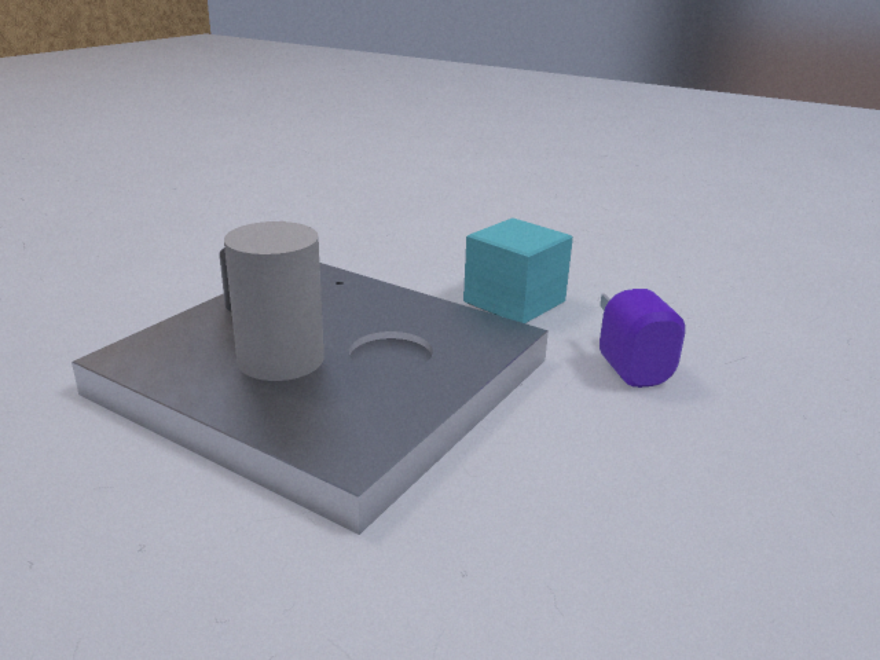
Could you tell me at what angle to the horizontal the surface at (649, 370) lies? 90°.
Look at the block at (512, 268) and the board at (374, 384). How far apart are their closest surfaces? 1.0 inches.
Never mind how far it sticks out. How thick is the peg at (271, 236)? 1.4 inches.
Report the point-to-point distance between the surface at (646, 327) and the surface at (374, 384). 4.5 inches.
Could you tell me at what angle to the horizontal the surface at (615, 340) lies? 90°.
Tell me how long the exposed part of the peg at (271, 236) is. 2.1 inches.
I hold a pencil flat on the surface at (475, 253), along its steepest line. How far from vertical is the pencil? 0°.
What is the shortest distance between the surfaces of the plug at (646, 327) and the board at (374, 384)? 0.9 inches.
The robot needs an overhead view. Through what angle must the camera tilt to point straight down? 62°.
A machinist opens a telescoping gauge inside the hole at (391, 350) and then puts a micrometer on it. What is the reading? 1.4 inches.
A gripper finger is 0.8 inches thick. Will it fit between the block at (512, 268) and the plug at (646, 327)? Yep.
